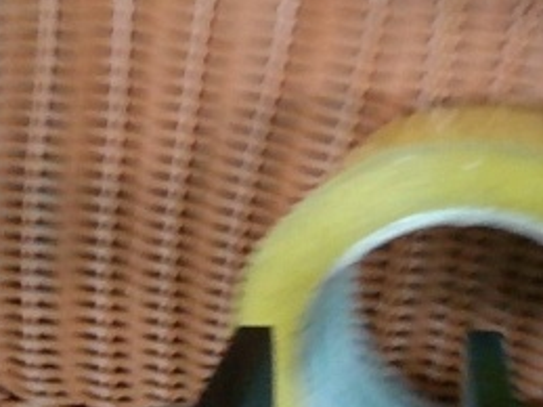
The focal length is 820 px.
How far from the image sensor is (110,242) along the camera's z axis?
0.26 metres

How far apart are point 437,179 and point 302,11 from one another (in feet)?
0.27

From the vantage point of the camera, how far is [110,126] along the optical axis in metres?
0.25

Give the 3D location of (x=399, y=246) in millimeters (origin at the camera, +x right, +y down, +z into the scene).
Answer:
(38, 13, 243)

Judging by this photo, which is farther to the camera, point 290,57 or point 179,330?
point 179,330

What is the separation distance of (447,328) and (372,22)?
3.77 inches

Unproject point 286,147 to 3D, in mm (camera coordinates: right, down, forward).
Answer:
(5, -16, 241)

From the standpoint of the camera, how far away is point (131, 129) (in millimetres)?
249

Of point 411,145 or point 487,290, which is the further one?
point 487,290

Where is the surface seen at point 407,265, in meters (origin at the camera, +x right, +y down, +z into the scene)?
(0.041, 0.018, 0.245)

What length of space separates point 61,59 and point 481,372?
15.8 centimetres

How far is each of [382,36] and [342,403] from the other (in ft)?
0.33

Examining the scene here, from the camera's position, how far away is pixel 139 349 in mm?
271

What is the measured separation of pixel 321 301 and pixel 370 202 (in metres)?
0.03

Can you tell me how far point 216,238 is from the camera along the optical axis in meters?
0.25

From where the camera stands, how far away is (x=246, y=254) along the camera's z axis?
0.26m

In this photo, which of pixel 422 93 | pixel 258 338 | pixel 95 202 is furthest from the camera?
pixel 95 202

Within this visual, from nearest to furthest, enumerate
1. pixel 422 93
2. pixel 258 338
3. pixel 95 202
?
pixel 258 338 → pixel 422 93 → pixel 95 202

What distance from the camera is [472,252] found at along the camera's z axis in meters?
0.24

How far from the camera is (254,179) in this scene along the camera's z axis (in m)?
0.25

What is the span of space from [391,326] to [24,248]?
0.376 ft

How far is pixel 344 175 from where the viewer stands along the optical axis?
0.603 ft

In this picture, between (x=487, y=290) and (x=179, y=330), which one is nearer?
(x=487, y=290)
